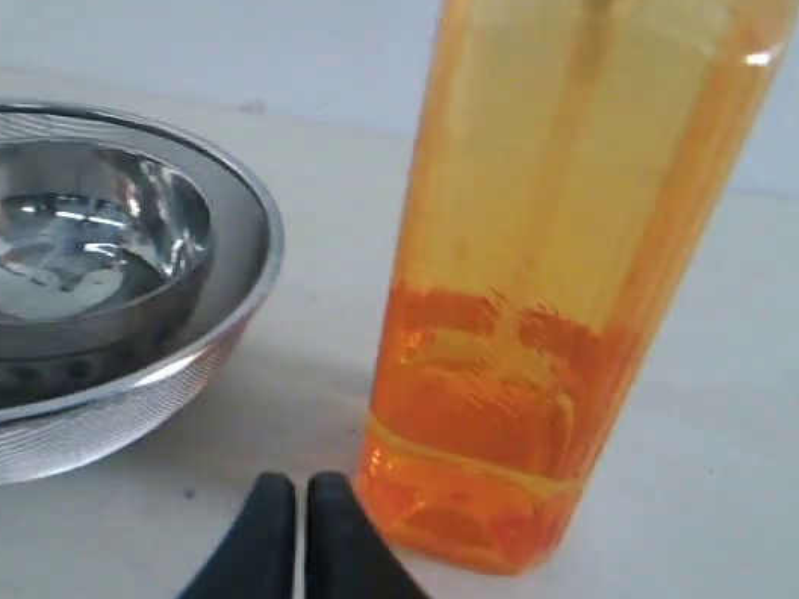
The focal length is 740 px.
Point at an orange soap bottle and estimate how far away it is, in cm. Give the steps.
Position in the image: (544, 297)
Endpoints: (400, 236), (675, 290)
Size in pixels = sqrt((675 - 400)^2 + (290 - 236)^2) = 280 px
Physical size: about 6.9 cm
Depth = focal length * physical size / size in pixels = 740 * 6.9 / 280 = 18.2 cm
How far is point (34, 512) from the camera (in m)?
0.269
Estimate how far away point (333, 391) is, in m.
0.327
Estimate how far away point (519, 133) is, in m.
0.172
